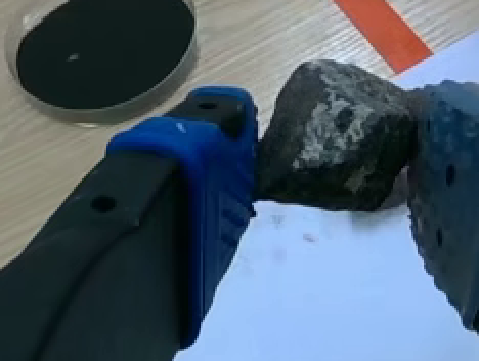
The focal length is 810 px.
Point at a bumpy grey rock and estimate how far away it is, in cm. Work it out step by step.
Location: (338, 140)
Endpoints: (268, 125), (410, 148)
Apparent size = √((410 − 268)² + (148 − 125)²) = 144 px
Actual size ≈ 2.4 cm
Depth = focal length × actual size ÷ apparent size = 810 × 2.4 ÷ 144 = 13.5 cm
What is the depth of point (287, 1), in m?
0.38
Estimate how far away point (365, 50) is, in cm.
35.7
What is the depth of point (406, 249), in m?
0.30
